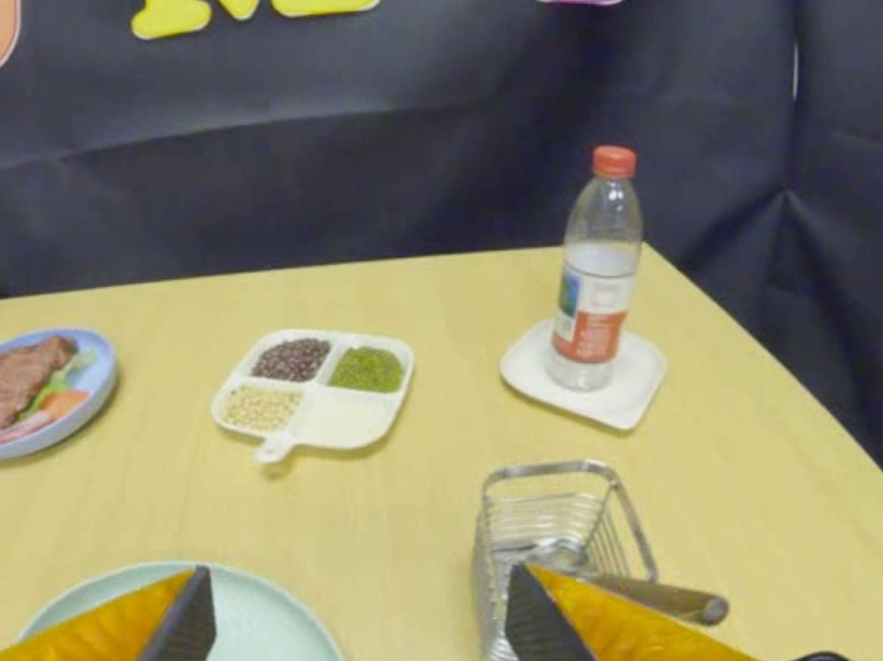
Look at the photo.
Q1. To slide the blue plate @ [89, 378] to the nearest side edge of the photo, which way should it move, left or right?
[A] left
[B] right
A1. [A]

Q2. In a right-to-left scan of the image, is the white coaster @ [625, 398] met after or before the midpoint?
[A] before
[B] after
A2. [A]

